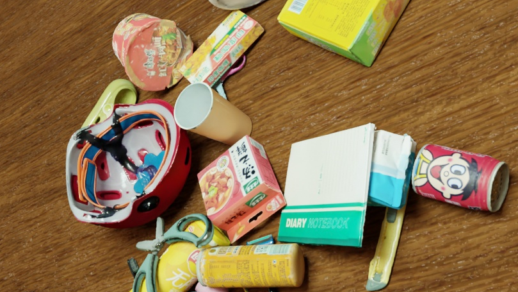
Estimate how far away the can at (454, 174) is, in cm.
70.7
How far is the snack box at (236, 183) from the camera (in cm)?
91.1
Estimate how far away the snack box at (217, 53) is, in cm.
104.3
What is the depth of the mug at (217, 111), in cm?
94.8
